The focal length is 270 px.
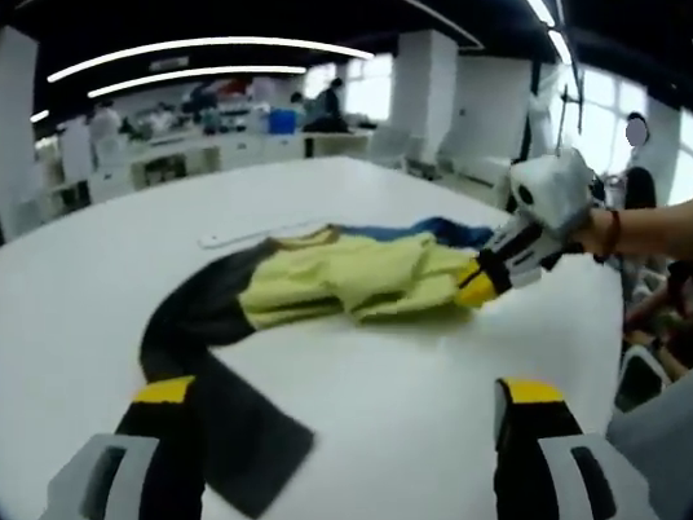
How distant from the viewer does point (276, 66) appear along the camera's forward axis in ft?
16.181

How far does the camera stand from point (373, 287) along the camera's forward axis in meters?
0.289

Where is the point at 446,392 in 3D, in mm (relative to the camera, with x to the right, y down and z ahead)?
(89, 117, 213)

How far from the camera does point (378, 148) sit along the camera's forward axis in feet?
8.198

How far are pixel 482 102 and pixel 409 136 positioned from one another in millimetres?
2627

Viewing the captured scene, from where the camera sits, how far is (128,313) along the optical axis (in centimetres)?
26.3

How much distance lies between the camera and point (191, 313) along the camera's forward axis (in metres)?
0.249

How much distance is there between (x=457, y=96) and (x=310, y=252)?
17.181 feet

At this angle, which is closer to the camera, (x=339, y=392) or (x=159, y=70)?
(x=339, y=392)

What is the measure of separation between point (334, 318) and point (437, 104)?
14.546 ft

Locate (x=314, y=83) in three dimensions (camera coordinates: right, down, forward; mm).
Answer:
(-726, -4094, 5405)

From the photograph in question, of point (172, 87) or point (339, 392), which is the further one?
point (172, 87)

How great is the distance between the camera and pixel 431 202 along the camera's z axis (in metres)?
0.685

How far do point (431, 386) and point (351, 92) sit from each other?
19.896 feet

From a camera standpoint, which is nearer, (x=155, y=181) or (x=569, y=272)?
(x=569, y=272)

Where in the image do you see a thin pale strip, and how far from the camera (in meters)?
[251, 237], 0.457 meters

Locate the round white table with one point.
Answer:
(51, 312)

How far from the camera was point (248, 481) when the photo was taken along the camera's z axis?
5.15 inches

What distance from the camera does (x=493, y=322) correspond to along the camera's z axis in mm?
293
